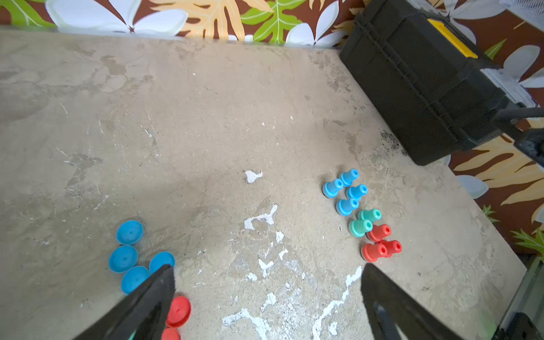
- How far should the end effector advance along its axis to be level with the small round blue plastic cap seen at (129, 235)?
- Something like 10.2 cm.
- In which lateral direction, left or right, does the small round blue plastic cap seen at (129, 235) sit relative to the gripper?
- Hmm, left.
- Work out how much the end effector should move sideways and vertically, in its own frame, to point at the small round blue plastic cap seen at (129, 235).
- It's 16.3 cm left and 7.9 cm down.
